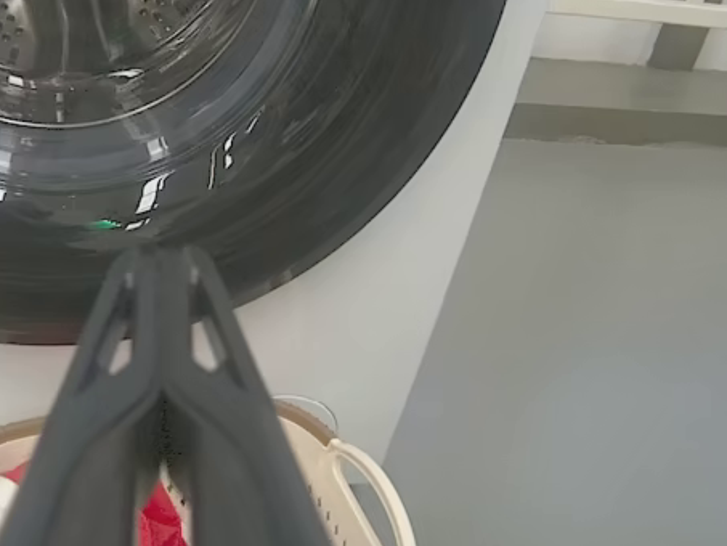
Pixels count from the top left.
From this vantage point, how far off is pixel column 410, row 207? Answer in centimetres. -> 57.8 centimetres
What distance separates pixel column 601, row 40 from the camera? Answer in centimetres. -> 190.8 centimetres
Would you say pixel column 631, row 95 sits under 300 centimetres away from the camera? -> yes
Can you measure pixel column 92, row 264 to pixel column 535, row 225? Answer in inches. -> 37.9 inches
